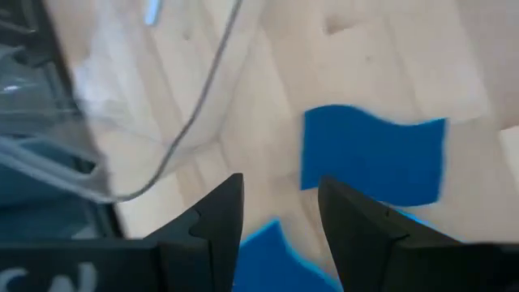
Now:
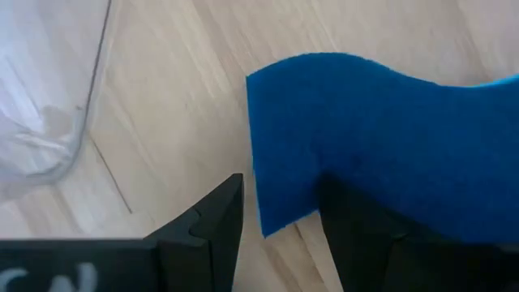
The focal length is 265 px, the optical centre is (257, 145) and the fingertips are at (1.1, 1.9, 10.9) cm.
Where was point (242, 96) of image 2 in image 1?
[299, 121]
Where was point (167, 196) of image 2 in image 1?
[254, 169]
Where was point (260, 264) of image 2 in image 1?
[297, 209]
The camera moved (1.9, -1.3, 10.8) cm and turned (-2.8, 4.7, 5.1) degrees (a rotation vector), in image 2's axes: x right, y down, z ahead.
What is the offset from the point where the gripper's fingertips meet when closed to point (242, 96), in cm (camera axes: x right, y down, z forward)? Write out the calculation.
Match in image 1: (299, 121)
Lens distortion: small
Corrected for the turn = (299, 121) rotated by (2.8, -4.7, -5.1) degrees = (274, 105)
Parallax in x = 274 - 242 = 32 px
Pixels from centre = 274 - 257 = 17 px
Depth = (focal length * move right - pixels from centre * move ahead) / parallax = (265 * 1.9 - 17 * 10.8) / 32 = (503.5 - 183.6) / 32 = 319.9 / 32 = 10.0 cm
Right of the camera = (x - centre x) * depth / focal length = (242 - 257) * 10.0 / 265 = -0.6 cm
Down from the camera = (y - centre y) * depth / focal length = (96 - 145) * 10.0 / 265 = -1.8 cm
Offset = (right, down, depth) - fingertips = (-0.6, -1.8, 10.0) - (1.1, 1.9, 10.9) = (-1.7, -3.7, -0.9) cm
Between the fingers? no
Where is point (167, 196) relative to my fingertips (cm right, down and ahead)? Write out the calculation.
Match in image 1: (254, 169)
Lens distortion: small
Corrected for the turn = (254, 169) rotated by (2.8, -4.7, -5.1) degrees = (234, 157)
Parallax in x = 234 - 167 = 67 px
Pixels from centre = 234 - 257 = -23 px
Depth = (focal length * move right - pixels from centre * move ahead) / parallax = (265 * 1.9 - (-23) * 10.8) / 67 = (503.5 - (-248.4)) / 67 = 751.9 / 67 = 11.2 cm
Right of the camera = (x - centre x) * depth / focal length = (167 - 257) * 11.2 / 265 = -3.8 cm
Down from the camera = (y - centre y) * depth / focal length = (196 - 145) * 11.2 / 265 = 2.2 cm
Offset = (right, down, depth) - fingertips = (-3.8, 2.2, 11.2) - (1.1, 1.9, 10.9) = (-4.9, 0.3, 0.3) cm
Between the fingers? maybe
